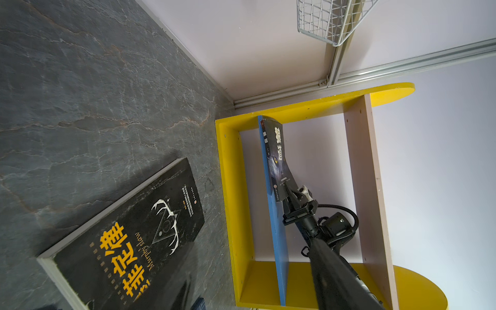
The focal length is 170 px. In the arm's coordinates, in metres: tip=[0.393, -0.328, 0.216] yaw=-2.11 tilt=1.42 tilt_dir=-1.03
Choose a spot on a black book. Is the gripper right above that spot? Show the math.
Black book: pixel (102, 265)
Spot straight below the gripper: (16, 265)
Gap right in the picture ≈ 0.055 m
Gap up in the picture ≈ 0.003 m
Picture right, in the arm's axes = (cos(yaw), sin(yaw)) = (cos(-2.11), sin(-2.11)) = (-0.513, -0.858)
Picture up, in the arm's axes = (-sin(yaw), cos(yaw)) = (0.858, -0.513)
Move = gap right * picture right + gap up * picture up = 0.055 * (-0.513, -0.858) + 0.003 * (0.858, -0.513) = (-0.026, -0.049) m
New position = tip + move = (0.393, -0.328) + (-0.026, -0.049) = (0.367, -0.377) m
Length of the move = sqrt((-0.026)^2 + (-0.049)^2) = 0.055 m
Lined up (within 0.02 m)? 0.055 >= 0.02, so no
